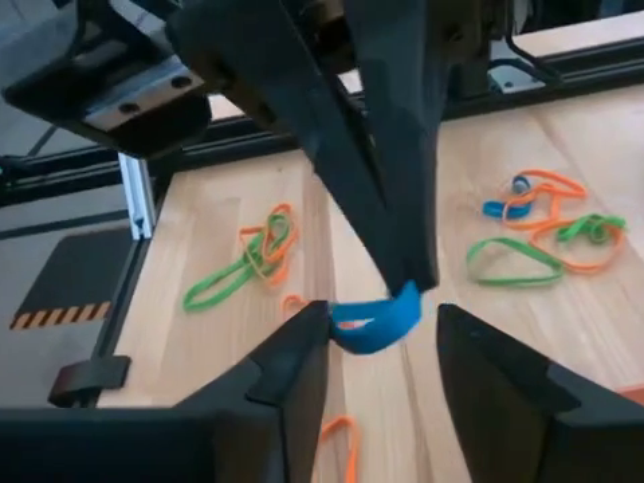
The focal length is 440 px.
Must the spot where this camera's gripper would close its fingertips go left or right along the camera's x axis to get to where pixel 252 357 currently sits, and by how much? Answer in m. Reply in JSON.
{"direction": "left", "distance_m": 0.028}

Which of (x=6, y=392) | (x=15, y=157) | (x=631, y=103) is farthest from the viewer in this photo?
(x=6, y=392)

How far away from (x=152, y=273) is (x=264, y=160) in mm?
183

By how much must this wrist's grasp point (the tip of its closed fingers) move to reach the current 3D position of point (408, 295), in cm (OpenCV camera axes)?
(0.3, -0.7, -1.5)

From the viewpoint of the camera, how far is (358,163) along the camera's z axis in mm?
99

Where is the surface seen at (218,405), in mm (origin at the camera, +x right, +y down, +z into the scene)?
(-14, 22, 58)

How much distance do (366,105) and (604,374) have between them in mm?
261

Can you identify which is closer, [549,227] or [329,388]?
[329,388]

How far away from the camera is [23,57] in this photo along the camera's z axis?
119 mm

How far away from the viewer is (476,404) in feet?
0.261

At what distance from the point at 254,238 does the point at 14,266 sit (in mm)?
1832

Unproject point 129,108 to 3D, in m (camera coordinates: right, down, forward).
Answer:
(-0.060, -0.042, 0.140)

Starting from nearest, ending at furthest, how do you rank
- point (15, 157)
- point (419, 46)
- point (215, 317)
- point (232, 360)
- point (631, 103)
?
point (419, 46), point (232, 360), point (215, 317), point (631, 103), point (15, 157)

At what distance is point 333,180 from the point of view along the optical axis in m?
0.100

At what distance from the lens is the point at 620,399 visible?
0.060 meters

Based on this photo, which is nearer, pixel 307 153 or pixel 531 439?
pixel 531 439

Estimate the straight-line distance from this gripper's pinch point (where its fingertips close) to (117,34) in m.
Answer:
0.107

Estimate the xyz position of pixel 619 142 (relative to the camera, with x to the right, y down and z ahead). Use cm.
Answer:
(29.2, -9.7, 41.0)

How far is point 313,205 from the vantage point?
0.435m

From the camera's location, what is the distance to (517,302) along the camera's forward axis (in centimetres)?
31.1

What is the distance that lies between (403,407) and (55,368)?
4.771 feet

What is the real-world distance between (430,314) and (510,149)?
21.9cm

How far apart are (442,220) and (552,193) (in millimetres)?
101

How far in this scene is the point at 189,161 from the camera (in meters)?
0.521

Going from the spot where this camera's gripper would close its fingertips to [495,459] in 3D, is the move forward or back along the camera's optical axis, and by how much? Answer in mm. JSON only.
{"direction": "back", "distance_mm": 36}

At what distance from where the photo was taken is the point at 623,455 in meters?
0.044

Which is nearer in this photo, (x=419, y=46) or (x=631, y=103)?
(x=419, y=46)
